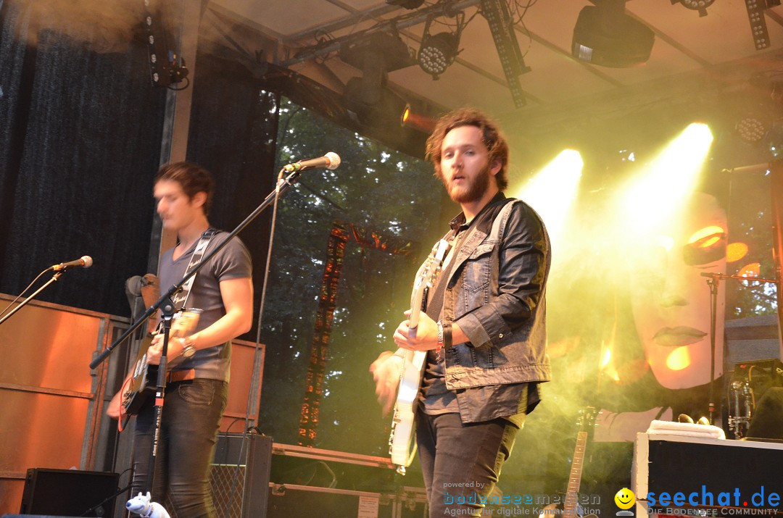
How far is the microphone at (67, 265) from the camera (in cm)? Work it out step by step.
Edge pixels: (49, 268), (92, 262)
True span parallel to the image plane ≈ 23.1 cm
Apparent span = √((92 − 49)² + (268 − 262)²) = 43 px
Focal length ≈ 750 px
Distance from the camera = focal length × true span / apparent span = 750 × 23.1 / 43 = 402.9 cm
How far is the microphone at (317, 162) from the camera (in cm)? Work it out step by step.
Edge pixels: (283, 167), (341, 163)
True span parallel to the image plane ≈ 23.5 cm
Apparent span = √((341 − 283)² + (167 − 163)²) = 58 px
Distance from the camera = focal length × true span / apparent span = 750 × 23.5 / 58 = 303.9 cm
